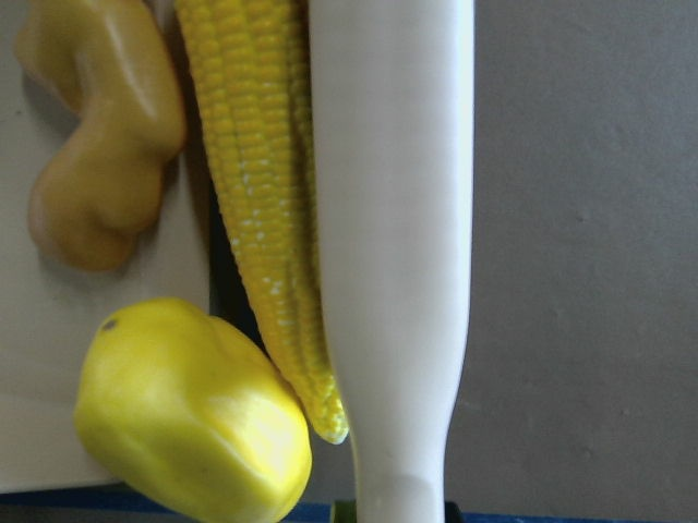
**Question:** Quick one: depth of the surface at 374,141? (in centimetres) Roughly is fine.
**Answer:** approx. 10cm

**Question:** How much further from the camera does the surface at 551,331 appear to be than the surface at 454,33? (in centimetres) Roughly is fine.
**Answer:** approx. 11cm

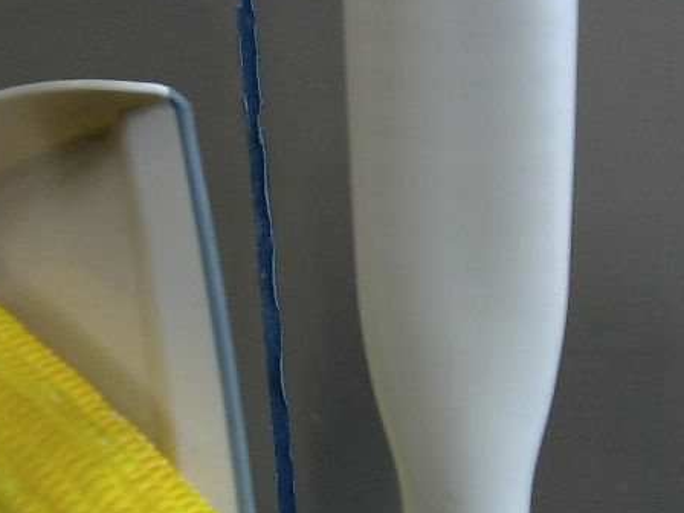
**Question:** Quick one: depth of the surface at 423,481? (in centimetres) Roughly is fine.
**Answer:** approx. 11cm

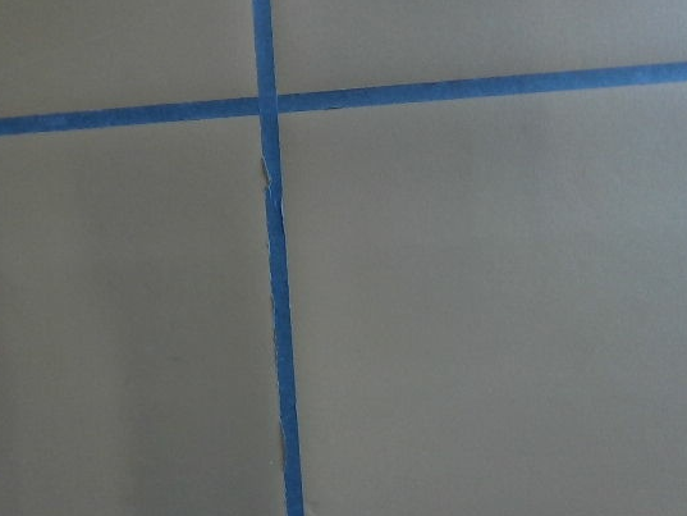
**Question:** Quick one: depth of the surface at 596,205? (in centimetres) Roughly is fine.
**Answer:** approx. 32cm

